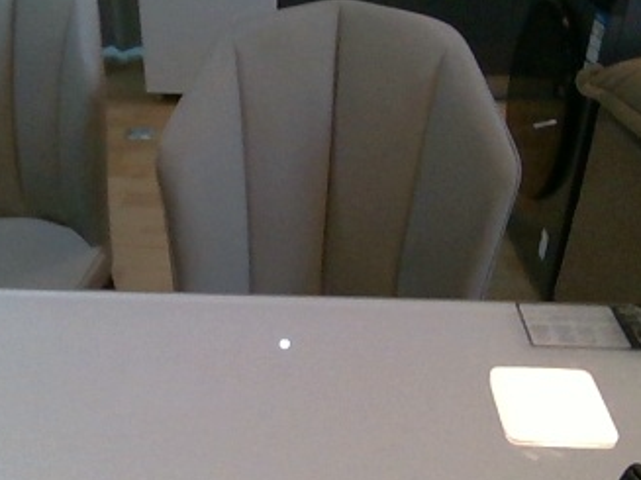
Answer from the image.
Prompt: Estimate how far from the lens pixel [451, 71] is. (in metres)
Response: Close to 1.030 metres.

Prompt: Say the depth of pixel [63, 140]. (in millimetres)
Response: Around 1305 millimetres.

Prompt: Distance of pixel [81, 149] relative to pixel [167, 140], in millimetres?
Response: I'd say 386 millimetres.

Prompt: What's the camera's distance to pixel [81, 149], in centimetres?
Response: It's roughly 130.6 centimetres from the lens.

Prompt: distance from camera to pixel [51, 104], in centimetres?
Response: Close to 129.6 centimetres.

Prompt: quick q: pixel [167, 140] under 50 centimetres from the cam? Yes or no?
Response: no

